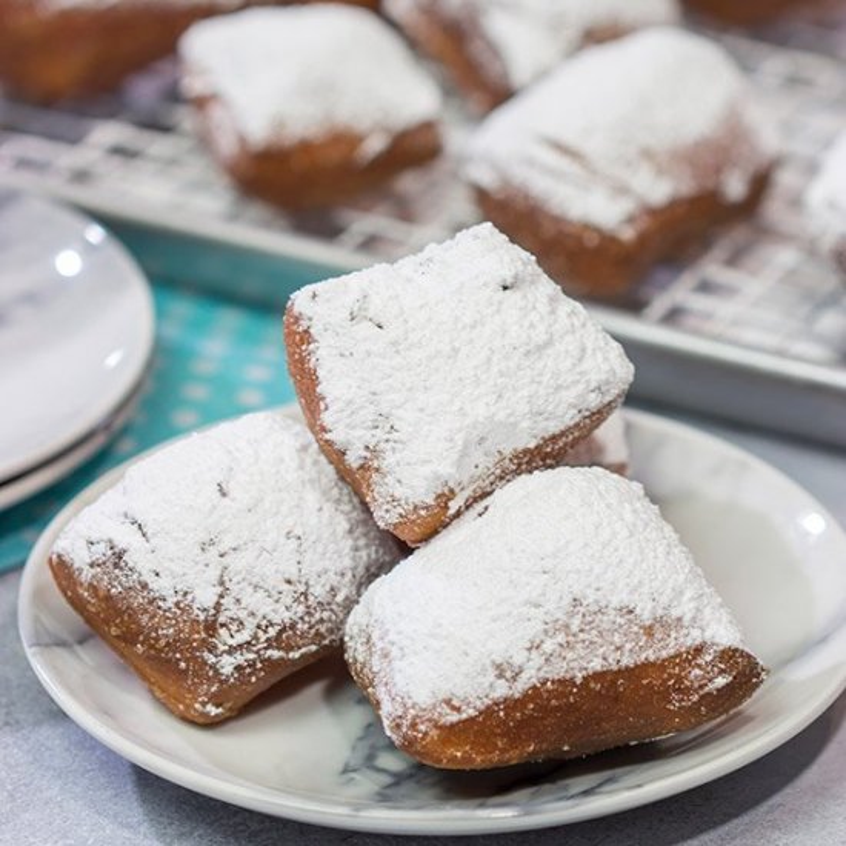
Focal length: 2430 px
- The square fried pastry at pixel (548,631) — depth in cm? No need to be exact.
- 44 cm.
- The square fried pastry at pixel (548,631) less wide than 10 cm?
- Yes.
